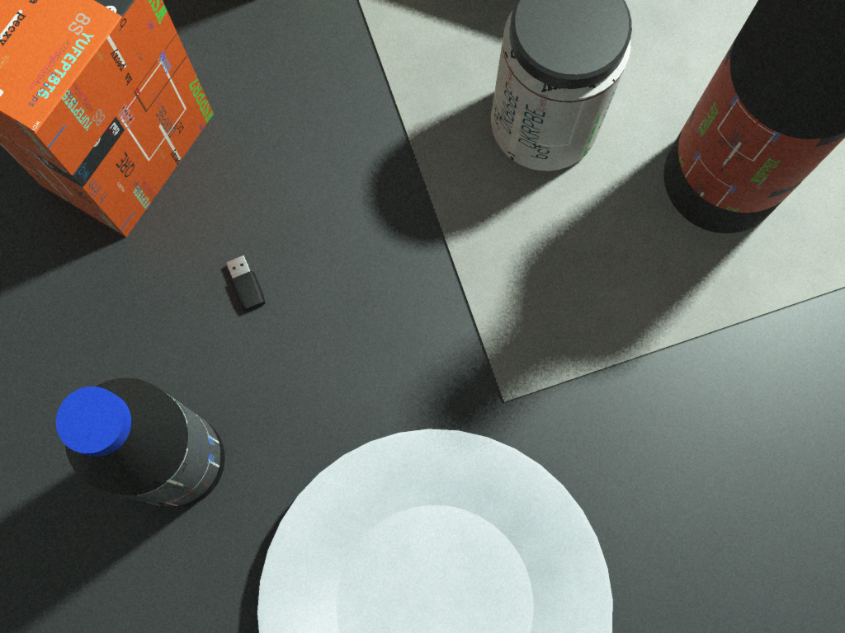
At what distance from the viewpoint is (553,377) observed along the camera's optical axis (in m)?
0.65

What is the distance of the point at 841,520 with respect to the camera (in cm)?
63.0

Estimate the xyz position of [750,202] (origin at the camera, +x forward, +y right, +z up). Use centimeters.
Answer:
(61.4, 19.1, 6.7)

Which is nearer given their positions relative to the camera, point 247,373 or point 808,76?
point 808,76

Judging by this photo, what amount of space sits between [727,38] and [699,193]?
0.449 feet

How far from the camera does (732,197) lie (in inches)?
24.11

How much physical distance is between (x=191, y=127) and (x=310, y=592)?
298mm

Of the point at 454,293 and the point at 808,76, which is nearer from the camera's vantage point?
the point at 808,76

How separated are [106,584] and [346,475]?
15.6 cm

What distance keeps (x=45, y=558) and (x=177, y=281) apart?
0.18 m

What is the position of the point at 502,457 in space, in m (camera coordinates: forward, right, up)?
(0.621, 0.047, -0.083)

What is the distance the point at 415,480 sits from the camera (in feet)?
2.05

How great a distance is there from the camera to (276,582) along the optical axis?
1.982ft

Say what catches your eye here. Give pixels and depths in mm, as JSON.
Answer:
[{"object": "bottle", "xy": [140, 443], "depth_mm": 494}]

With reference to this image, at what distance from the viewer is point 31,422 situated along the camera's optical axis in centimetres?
64.3

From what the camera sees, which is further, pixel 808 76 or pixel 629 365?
pixel 629 365

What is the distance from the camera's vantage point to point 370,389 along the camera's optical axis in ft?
2.13

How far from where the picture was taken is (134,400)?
49.9cm
